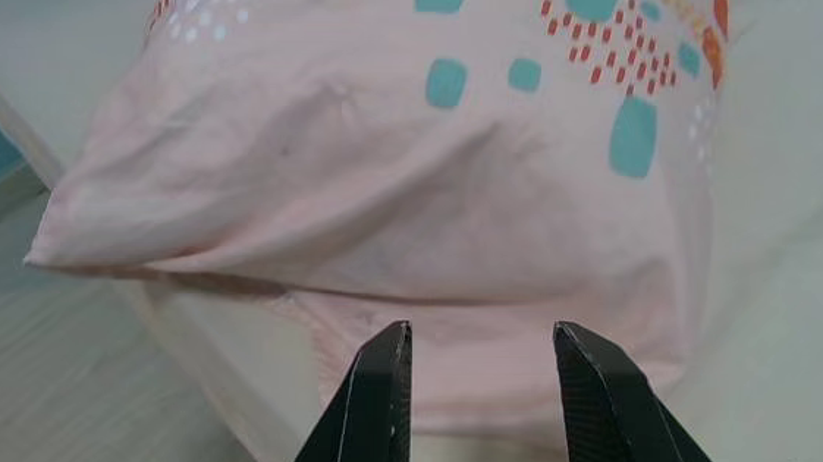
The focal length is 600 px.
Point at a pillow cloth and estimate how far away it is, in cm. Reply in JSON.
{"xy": [440, 123], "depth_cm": 26.9}
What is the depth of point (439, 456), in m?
0.32
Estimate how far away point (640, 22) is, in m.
0.29
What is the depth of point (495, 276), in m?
0.31
